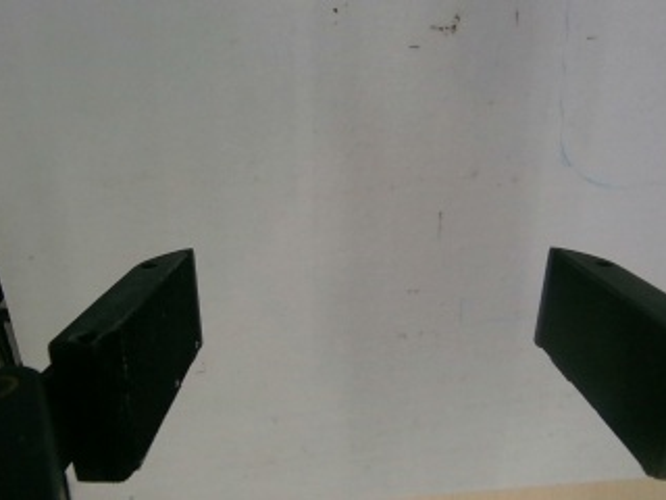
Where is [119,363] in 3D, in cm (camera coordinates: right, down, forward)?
(-3.2, 1.7, 6.7)

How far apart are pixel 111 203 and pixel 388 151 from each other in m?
0.142

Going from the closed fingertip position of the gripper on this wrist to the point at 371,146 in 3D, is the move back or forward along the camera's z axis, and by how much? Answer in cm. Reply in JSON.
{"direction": "forward", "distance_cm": 11.4}

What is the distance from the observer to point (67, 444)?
6.8 centimetres

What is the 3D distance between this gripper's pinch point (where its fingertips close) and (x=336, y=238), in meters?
0.126

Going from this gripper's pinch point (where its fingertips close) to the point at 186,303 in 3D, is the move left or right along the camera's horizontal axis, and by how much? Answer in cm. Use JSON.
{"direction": "left", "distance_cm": 3.8}

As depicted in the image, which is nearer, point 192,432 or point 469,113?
point 469,113

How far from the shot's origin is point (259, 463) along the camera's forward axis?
0.271 metres

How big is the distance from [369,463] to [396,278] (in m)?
0.119

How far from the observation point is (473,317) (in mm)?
254

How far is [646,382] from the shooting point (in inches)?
2.85

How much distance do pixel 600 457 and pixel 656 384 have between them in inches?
10.49

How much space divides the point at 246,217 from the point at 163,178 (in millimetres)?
45

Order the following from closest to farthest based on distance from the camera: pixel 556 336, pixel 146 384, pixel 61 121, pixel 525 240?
pixel 146 384, pixel 556 336, pixel 61 121, pixel 525 240

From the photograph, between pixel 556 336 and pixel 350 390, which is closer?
pixel 556 336

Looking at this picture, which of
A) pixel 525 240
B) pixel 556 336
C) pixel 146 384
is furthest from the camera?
pixel 525 240

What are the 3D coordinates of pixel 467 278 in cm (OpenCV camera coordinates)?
(7.3, 1.5, 24.7)

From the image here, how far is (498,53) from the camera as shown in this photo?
21.8 centimetres

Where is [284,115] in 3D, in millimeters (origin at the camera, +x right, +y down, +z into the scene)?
(-24, -66, 220)

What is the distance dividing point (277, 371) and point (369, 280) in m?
0.074

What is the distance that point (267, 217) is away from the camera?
0.233 metres

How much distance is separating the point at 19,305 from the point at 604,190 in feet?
1.036

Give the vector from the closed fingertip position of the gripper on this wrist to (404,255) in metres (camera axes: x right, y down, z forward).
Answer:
(0.031, -0.004, 0.129)

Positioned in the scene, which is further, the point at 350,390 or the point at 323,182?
the point at 350,390

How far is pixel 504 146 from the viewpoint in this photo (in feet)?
0.755

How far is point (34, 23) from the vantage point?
204 millimetres

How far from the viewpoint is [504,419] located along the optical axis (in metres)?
0.272
